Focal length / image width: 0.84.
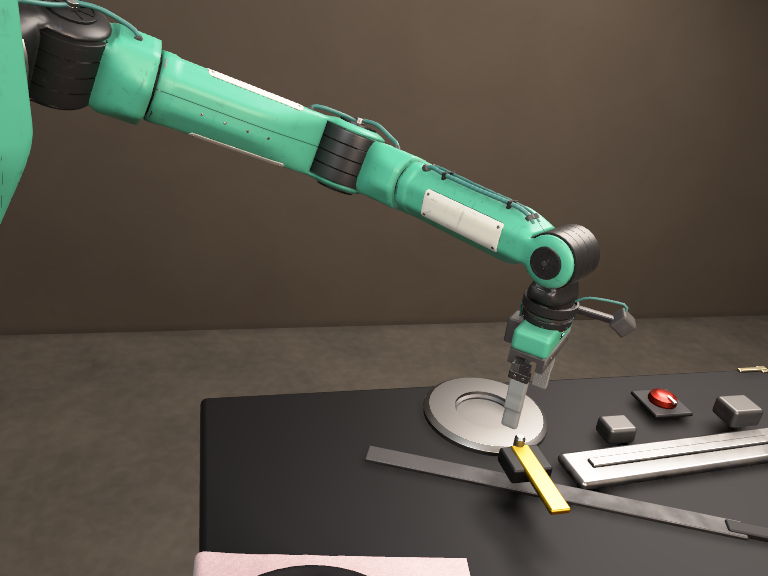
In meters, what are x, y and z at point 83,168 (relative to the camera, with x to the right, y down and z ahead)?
(-1.154, -0.459, 2.506)

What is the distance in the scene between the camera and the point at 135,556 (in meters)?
1.785

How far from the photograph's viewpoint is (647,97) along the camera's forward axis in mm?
2953

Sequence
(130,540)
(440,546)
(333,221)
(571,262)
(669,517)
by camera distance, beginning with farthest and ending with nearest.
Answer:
(333,221) → (130,540) → (669,517) → (440,546) → (571,262)

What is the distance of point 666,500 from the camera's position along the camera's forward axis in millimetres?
1095

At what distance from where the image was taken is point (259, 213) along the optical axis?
275.2 cm

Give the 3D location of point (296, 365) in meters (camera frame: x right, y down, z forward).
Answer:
(-0.367, 0.325, 2.739)

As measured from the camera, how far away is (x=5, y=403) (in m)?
2.316

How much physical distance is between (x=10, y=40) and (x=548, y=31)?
243.3 cm

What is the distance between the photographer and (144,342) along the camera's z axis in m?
2.778

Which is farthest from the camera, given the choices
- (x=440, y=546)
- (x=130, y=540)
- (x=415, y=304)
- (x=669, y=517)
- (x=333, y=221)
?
(x=415, y=304)

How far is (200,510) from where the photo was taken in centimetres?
97.5

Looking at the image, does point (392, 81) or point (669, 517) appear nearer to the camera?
point (669, 517)

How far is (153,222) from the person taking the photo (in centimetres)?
266.1

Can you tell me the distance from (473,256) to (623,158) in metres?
0.836

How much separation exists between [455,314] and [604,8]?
1.499m

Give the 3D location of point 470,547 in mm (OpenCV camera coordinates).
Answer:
(127, 381, 957)

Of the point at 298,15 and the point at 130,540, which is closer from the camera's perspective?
the point at 130,540

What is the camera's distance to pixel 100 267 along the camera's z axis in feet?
8.821

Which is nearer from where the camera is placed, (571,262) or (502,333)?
(571,262)

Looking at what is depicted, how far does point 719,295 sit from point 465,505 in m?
3.084

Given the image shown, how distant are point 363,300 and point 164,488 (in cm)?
131.2

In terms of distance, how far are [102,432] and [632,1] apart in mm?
2677
